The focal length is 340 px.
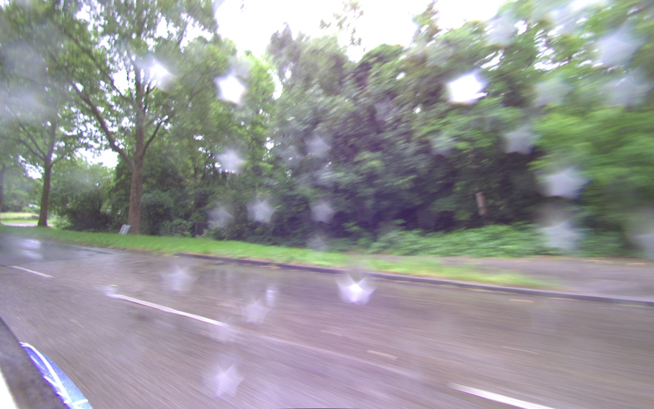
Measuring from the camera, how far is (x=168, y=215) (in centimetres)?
2872

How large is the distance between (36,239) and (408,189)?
19.4 metres

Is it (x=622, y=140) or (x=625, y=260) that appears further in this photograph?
(x=622, y=140)

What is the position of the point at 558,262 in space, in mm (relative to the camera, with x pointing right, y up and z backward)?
(5410, -1322, -7790)

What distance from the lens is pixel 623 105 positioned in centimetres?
819

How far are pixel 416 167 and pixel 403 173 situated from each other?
1091 mm

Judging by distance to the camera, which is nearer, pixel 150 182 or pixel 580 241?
pixel 580 241

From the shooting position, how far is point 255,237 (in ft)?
65.8

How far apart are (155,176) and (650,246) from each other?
3241cm

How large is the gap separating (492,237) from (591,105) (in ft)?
14.8

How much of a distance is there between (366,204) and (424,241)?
3193mm

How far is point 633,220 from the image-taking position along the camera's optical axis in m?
9.68

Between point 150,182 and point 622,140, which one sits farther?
point 150,182

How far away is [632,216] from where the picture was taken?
10245mm

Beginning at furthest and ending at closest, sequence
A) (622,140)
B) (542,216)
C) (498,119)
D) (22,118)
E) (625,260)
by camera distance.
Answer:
(22,118) > (542,216) > (498,119) > (622,140) > (625,260)

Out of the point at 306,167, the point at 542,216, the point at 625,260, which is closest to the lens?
the point at 625,260

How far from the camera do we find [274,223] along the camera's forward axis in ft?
62.7

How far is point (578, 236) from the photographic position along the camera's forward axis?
9871mm

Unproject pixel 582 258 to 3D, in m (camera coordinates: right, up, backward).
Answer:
(6.46, -1.32, -8.43)

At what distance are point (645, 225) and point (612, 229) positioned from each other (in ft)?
2.56

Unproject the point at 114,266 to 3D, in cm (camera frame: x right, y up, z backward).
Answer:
(-530, -155, -866)

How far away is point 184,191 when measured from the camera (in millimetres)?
32907

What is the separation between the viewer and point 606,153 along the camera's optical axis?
29.6 ft
